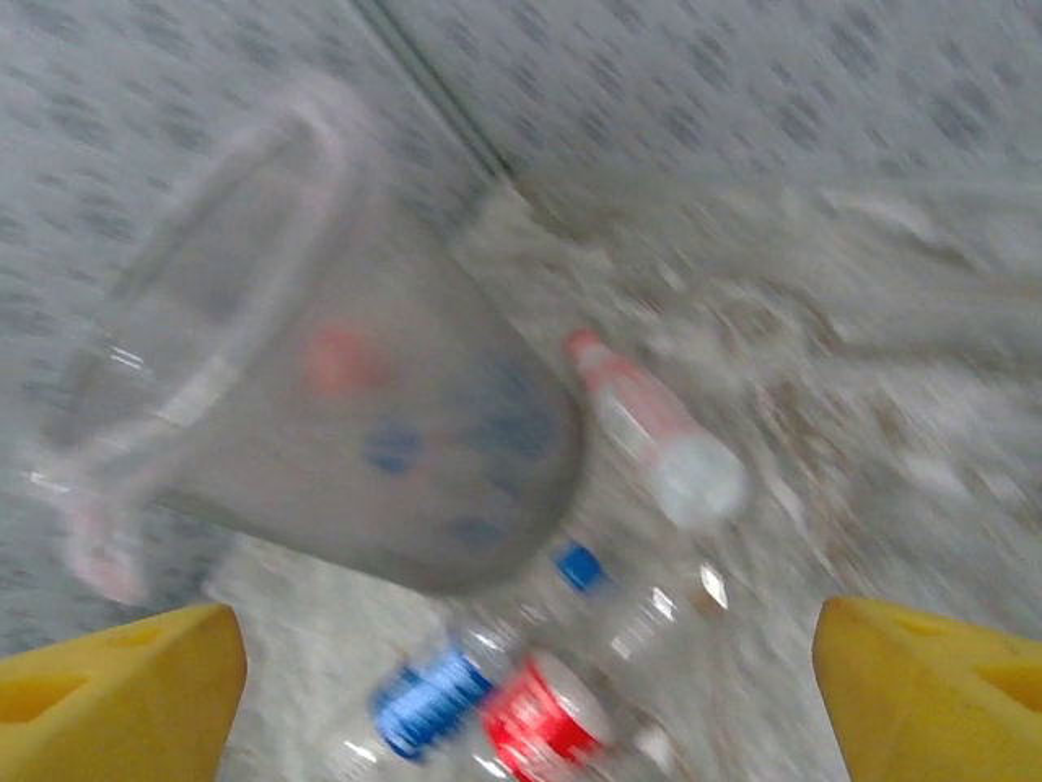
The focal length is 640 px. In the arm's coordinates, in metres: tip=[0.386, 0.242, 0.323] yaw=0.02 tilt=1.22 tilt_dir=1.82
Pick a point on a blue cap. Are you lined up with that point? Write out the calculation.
Blue cap: at (580, 569)
Going straight down, the gripper lands: below the image
Error right in the image ≈ -0.124 m
Error up in the image ≈ 0.144 m
Image right, in the arm's axes = (cos(yaw), sin(yaw)) = (cos(0.02), sin(0.02)) = (1.000, 0.020)
Image up, in the arm's axes = (-sin(yaw), cos(yaw)) = (-0.020, 1.000)
Move = error right * image right + error up * image up = -0.124 * (1.000, 0.020) + 0.144 * (-0.020, 1.000) = (-0.127, 0.142) m
Goal = tip + move = (0.386, 0.242) + (-0.127, 0.142) = (0.259, 0.384) m
Distance to move = sqrt((-0.127)^2 + 0.142^2) = 0.191 m
Lined up (within 0.02 m)? 0.191 >= 0.02, so no
